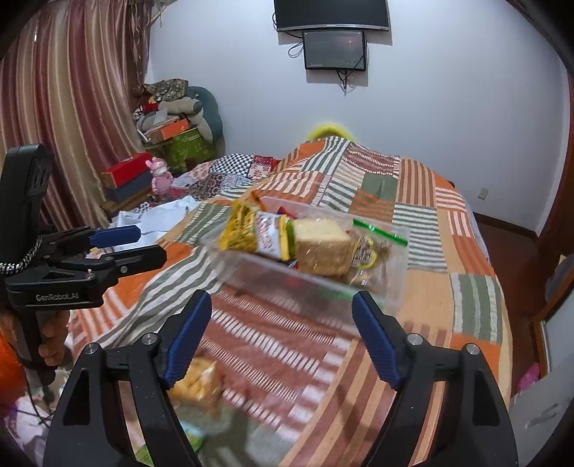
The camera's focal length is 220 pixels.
depth check: the point at (188, 148) vs the point at (159, 250), which is farther
Format: JSON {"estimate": "point at (188, 148)"}
Estimate the camera's range to the point at (377, 397). Measure in cm. Format: JSON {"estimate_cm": 16.2}
Guess how far the point at (130, 337) is from the lens. Measure in cm. Format: JSON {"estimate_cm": 22.2}
I want to know how far the point at (150, 311) is from the camera. Measure in cm. Format: JSON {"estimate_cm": 26.3}
From this vantage point, how far off is the point at (349, 115) (cm)? Format: JSON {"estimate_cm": 127.1}
What's the camera's distance to the point at (242, 276) (cm)? Format: JSON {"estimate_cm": 27.7}
